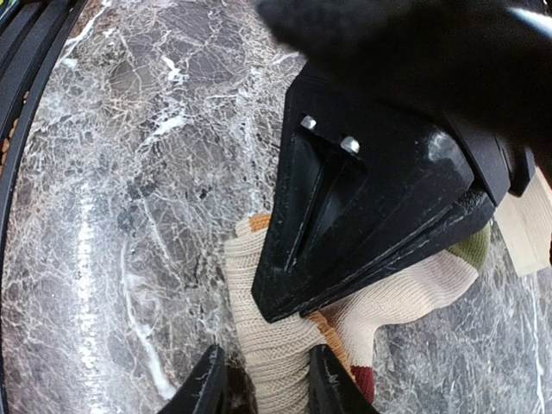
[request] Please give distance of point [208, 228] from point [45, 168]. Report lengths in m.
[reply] 0.089 metres
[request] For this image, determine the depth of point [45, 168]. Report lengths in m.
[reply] 0.117 metres
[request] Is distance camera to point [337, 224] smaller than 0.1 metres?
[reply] Yes
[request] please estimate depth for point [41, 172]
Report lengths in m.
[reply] 0.115 metres
